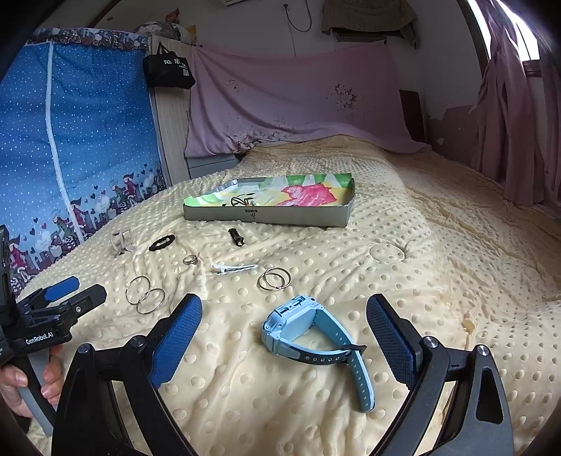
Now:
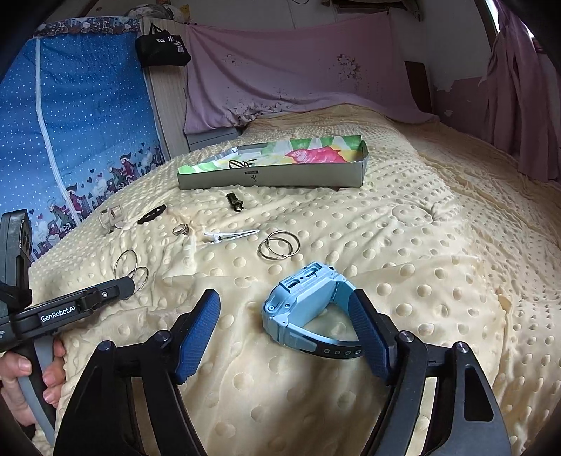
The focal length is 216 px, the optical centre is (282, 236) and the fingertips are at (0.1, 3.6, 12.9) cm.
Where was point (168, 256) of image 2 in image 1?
[182, 283]
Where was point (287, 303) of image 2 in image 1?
[280, 324]
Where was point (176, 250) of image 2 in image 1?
[189, 279]
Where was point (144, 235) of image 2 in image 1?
[158, 262]
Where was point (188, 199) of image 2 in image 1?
[195, 231]
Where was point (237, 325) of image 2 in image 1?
[243, 339]
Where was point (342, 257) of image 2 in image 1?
[323, 290]
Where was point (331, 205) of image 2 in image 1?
[318, 245]
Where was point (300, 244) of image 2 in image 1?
[291, 278]
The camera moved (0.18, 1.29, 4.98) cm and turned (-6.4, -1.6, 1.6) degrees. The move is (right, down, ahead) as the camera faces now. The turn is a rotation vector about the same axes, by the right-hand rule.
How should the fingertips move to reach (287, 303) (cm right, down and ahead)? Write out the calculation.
Same point in image 1: (280, 324)
Lens distortion: small
With the camera's turn undone = (280, 324) rotated by (6.4, 1.6, -1.6) degrees = (288, 297)
Parallax in y = 297 − 303 = -6 px, too small to triangulate
Depth ≈ 11.1 cm
Right of the camera ≈ 0.3 cm
Down from the camera ≈ 3.6 cm
Offset = (right, down, depth) − fingertips = (0.3, 3.6, 11.1) − (0.1, 3.6, 12.9) = (0.2, 0.0, -1.8) cm
Between the fingers? yes
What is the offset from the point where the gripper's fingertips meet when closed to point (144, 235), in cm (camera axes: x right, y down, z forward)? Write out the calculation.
Same point in image 1: (158, 262)
Lens distortion: too large to triangulate
Depth ≈ 23.7 cm
Right of the camera ≈ -17.6 cm
Down from the camera ≈ -0.2 cm
Offset = (right, down, depth) − fingertips = (-17.6, -0.2, 23.7) − (0.1, 3.6, 12.9) = (-17.7, -3.8, 10.8) cm
Between the fingers? no
